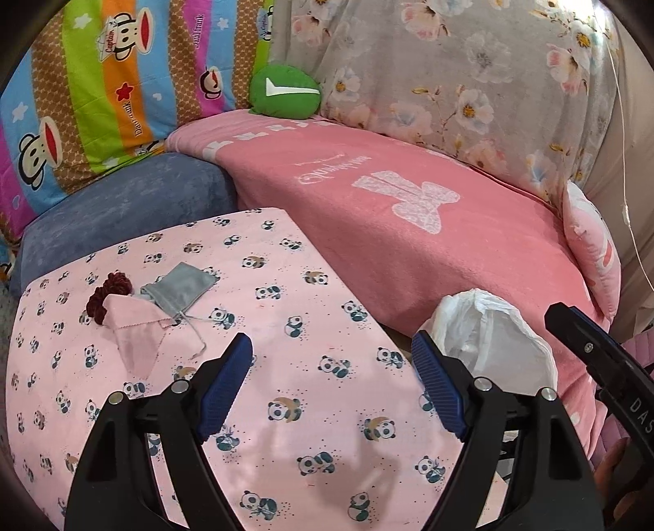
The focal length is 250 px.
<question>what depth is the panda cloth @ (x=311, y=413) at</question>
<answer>226 millimeters.</answer>
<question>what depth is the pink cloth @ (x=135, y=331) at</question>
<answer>226 millimeters.</answer>
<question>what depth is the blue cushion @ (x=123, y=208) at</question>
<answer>457 millimeters.</answer>
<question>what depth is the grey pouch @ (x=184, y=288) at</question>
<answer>300 millimeters.</answer>
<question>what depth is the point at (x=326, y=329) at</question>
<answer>308 millimeters.</answer>
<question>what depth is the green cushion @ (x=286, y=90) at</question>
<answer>935 millimeters.</answer>
